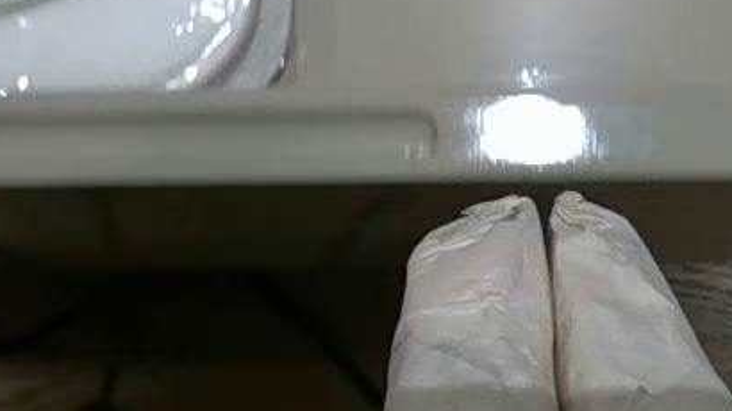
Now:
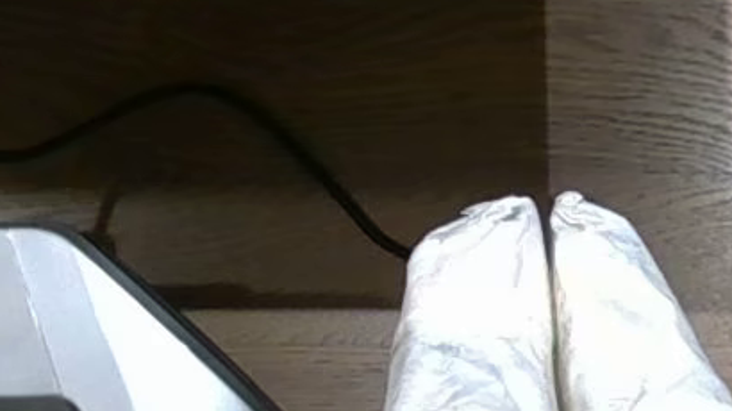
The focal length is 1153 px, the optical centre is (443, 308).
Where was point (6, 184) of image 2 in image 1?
[7, 355]
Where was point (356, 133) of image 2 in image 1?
[361, 301]
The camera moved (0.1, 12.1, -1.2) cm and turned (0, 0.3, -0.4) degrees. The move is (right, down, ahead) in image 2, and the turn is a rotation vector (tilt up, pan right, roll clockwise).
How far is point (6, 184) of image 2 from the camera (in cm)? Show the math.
Same point in image 1: (7, 355)
Lens distortion: small
Corrected for the turn = (7, 355) rotated by (0, -0.3, 0.4) degrees = (0, 352)
Shift in y = 352 - 184 = 168 px
Pixels from centre = 352 - 308 = 44 px
Depth = (focal length × move down - pixels from centre × move ahead) / shift = (1153 × 12.1 - 44 × (-1.2)) / 168 = (13951.3 - (-52.8)) / 168 = 14004.1 / 168 = 83.4 cm
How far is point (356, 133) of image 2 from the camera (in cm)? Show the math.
Same point in image 1: (361, 301)
Lens distortion: small
Corrected for the turn = (361, 301) rotated by (0, -0.3, 0.4) degrees = (355, 300)
Shift in y = 300 - 133 = 167 px
Pixels from centre = 300 - 308 = -8 px
Depth = (focal length × move down - pixels from centre × move ahead) / shift = (1153 × 12.1 - (-8) × (-1.2)) / 167 = (13951.3 - 9.6) / 167 = 13941.7 / 167 = 83.5 cm
